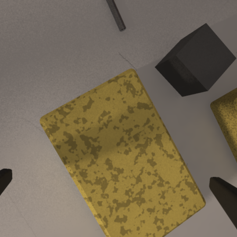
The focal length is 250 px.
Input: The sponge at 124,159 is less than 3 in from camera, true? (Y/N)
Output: N.
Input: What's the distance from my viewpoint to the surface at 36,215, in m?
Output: It's 0.15 m away.
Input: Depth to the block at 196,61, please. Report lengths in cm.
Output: 15 cm from the camera.
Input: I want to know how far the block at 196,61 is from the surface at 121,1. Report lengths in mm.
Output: Best guess: 67 mm.
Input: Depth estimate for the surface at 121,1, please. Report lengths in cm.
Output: Approximately 17 cm.
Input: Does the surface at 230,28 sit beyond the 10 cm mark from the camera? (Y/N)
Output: Y.
